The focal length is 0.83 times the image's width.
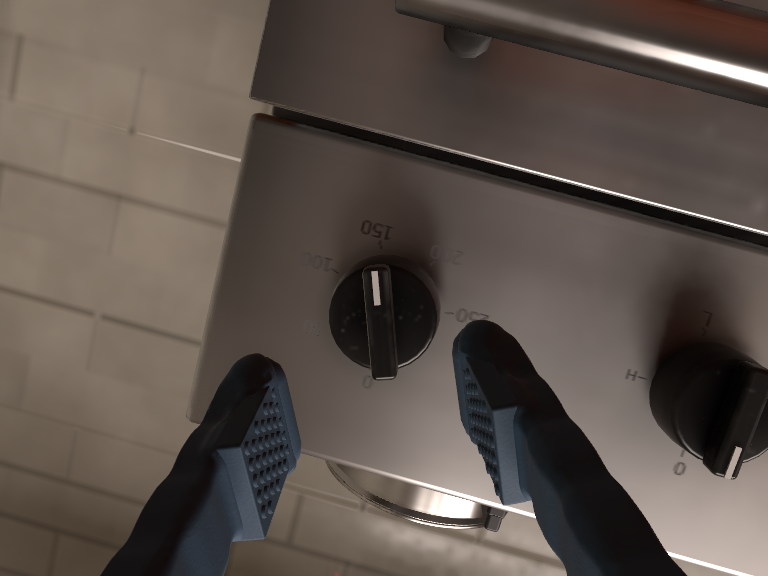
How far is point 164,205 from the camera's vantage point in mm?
1008

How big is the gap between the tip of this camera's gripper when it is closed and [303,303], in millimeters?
87

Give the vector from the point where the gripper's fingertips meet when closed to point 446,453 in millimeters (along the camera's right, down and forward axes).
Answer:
(28, 38, 84)

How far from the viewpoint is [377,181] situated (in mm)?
243

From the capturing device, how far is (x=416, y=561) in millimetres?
1071

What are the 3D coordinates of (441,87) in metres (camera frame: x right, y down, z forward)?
(0.020, -0.070, 0.222)

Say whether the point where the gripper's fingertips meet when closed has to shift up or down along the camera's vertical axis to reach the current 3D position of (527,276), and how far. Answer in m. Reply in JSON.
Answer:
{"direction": "up", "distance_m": 0.033}

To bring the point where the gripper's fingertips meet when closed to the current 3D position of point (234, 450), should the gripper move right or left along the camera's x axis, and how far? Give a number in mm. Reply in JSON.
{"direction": "left", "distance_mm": 29}

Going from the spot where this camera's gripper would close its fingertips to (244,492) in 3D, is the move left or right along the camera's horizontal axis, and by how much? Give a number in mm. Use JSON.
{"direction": "left", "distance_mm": 28}

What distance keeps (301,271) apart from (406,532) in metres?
0.914

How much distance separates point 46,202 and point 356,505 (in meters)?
0.702

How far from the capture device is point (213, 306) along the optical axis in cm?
25.7

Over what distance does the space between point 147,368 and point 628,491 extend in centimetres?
93.7

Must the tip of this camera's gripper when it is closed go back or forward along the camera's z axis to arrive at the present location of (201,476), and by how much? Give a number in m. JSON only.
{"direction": "back", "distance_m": 0.043}

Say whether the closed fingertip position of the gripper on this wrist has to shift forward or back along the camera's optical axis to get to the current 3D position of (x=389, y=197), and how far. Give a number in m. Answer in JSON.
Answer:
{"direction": "forward", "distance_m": 0.070}

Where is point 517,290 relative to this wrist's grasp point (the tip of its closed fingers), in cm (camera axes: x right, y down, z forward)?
(5.4, -2.8, 7.1)

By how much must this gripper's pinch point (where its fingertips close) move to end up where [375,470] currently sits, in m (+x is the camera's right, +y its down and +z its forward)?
(-0.001, 0.046, 0.088)

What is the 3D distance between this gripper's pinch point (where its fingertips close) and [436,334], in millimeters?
81

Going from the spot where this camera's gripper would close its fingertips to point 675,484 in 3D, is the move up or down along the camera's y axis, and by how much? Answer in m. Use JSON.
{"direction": "down", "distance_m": 0.049}

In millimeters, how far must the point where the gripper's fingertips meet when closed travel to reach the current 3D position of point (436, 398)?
85
